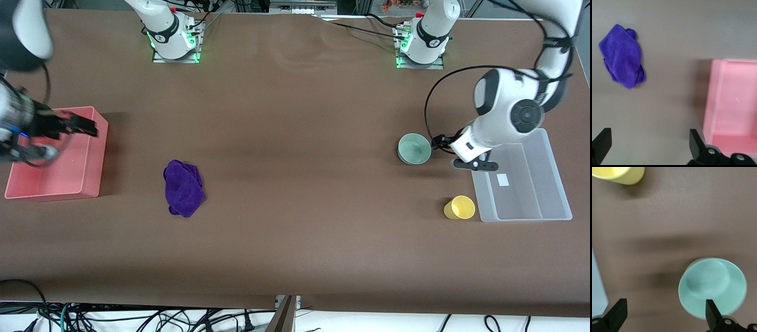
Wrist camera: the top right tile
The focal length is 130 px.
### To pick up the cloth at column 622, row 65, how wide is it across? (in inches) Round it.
5 in

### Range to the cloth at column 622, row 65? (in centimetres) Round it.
44 cm

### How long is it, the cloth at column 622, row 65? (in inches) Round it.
8 in

